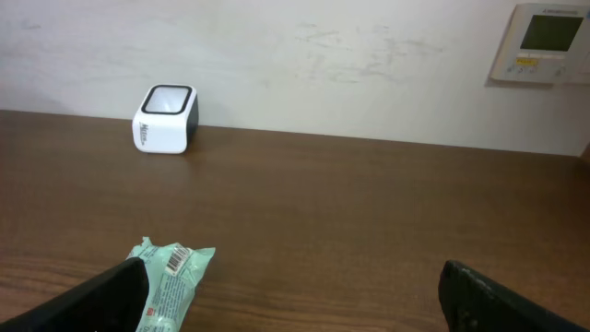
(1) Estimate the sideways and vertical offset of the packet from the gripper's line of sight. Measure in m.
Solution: 0.103 to the left, 0.120 down
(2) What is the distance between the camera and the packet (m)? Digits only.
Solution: 0.251
